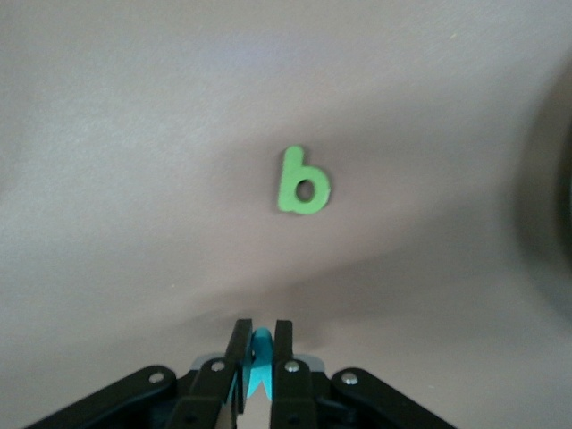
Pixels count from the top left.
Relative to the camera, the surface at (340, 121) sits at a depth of 171 mm.
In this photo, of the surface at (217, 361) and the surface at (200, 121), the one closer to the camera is the surface at (217, 361).
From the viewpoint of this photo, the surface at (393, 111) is 170 mm away.
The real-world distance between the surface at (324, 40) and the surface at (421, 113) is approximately 59 mm.
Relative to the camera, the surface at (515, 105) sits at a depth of 169 mm.
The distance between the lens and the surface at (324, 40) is 163 mm.
